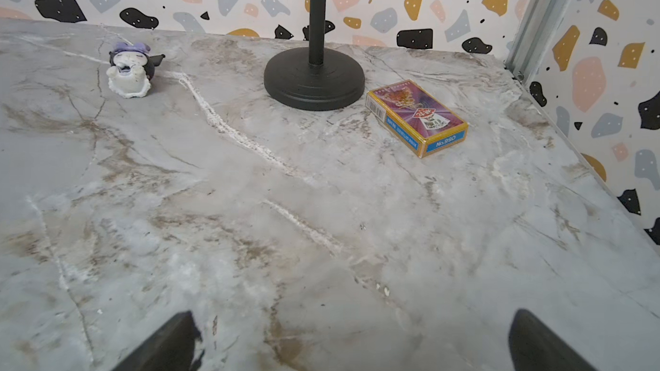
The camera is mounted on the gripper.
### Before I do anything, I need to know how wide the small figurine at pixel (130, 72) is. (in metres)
The small figurine at pixel (130, 72): about 0.042 m.

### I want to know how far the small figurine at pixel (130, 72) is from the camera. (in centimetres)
It's about 29.8 cm away.

